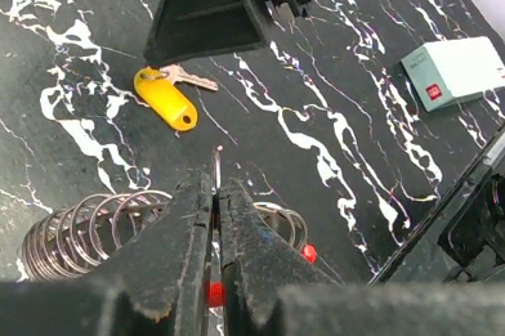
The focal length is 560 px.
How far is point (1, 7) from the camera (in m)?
0.328
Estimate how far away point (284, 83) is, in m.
0.426
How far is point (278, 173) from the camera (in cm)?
38.2
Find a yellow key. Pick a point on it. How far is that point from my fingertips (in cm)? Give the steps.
Where the fingertips would meet: pixel (214, 187), depth ≈ 14.9 cm
Yellow key: pixel (155, 89), depth ≈ 35.3 cm
Ahead = object depth - fingertip depth = 35.3 - 14.9 = 20.4 cm
Right of the fingertips ≈ -4.0 cm
Down from the fingertips ≈ -3.8 cm
Total distance = √(ahead² + right² + down²) = √(20.4² + (-4.0)² + (-3.8)²) = 21.1 cm
